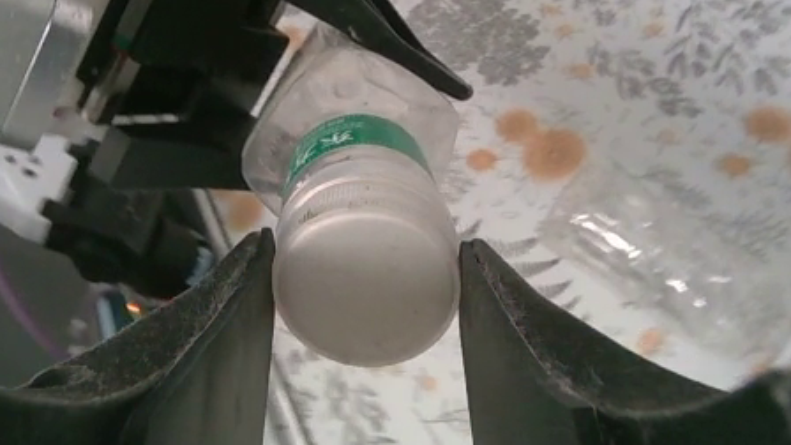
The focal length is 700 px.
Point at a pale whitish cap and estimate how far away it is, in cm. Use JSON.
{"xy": [364, 269], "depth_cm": 13.6}
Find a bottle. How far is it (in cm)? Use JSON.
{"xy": [348, 149], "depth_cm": 15.8}
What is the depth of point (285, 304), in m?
0.140
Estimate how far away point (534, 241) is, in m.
0.483
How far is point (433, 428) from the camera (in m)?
0.441
